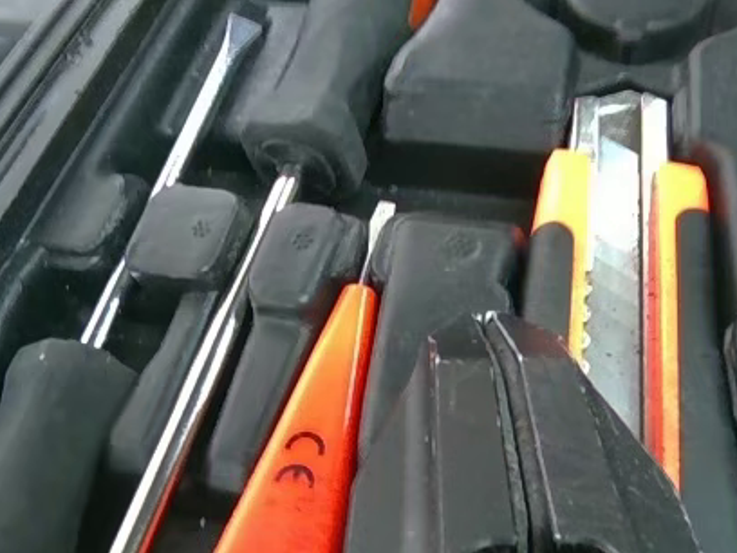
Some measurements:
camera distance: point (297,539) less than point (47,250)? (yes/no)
yes
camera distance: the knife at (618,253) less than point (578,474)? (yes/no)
no
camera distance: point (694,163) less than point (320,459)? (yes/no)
no
